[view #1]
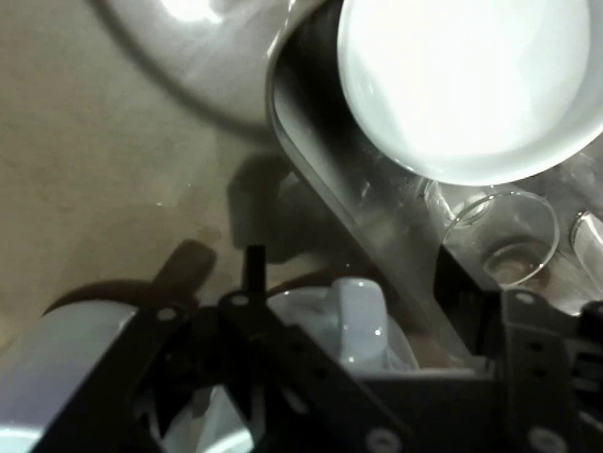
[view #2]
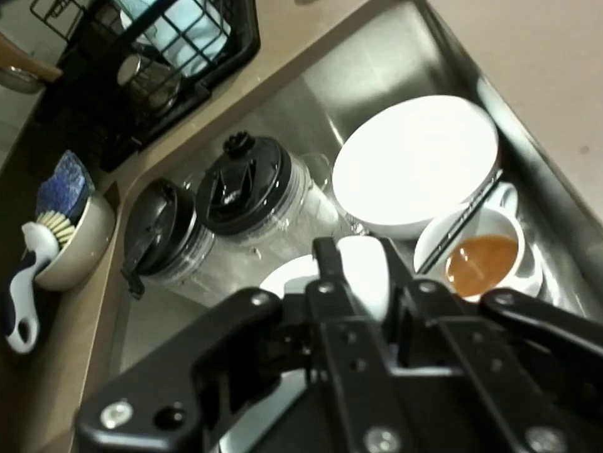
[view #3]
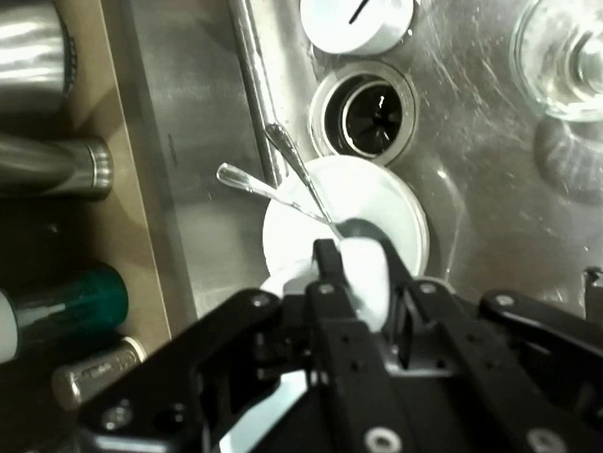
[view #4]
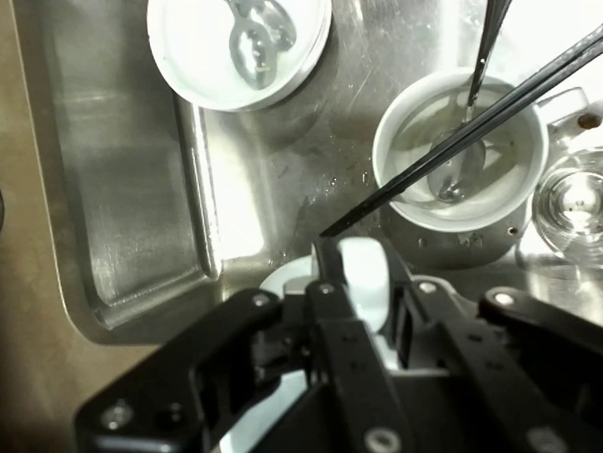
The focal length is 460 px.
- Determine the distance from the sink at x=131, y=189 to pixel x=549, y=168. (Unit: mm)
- 337 mm or so.
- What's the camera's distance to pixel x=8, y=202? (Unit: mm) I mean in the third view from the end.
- Pixel x=8, y=202 sits about 578 mm away.
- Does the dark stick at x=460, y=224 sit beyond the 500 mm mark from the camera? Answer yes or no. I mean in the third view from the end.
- no
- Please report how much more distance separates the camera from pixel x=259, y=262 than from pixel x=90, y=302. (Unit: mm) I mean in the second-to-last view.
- It's 97 mm deeper.
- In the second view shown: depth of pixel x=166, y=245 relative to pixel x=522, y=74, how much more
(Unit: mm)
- Roughly 129 mm farther from the camera.
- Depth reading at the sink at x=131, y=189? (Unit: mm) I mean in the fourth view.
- Approximately 390 mm.
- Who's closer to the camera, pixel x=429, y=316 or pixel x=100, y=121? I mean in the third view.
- Pixel x=429, y=316 is in front.
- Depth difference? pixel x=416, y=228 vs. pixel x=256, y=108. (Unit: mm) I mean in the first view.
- That's about 201 mm.
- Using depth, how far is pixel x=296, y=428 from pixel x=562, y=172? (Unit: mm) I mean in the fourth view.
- About 352 mm.
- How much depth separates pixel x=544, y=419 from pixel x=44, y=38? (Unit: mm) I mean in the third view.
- Estimated 91 mm.
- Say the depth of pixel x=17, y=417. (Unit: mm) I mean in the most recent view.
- Its depth is about 348 mm.
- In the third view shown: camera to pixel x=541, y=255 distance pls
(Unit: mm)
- Looks like 363 mm.
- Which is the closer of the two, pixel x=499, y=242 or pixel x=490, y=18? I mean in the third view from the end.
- Looks like pixel x=490, y=18.
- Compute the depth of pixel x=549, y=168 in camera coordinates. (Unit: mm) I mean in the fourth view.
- Roughly 367 mm.
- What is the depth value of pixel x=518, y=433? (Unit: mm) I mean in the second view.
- It's roughly 73 mm from the lens.
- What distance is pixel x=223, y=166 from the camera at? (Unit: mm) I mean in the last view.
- Roughly 466 mm.
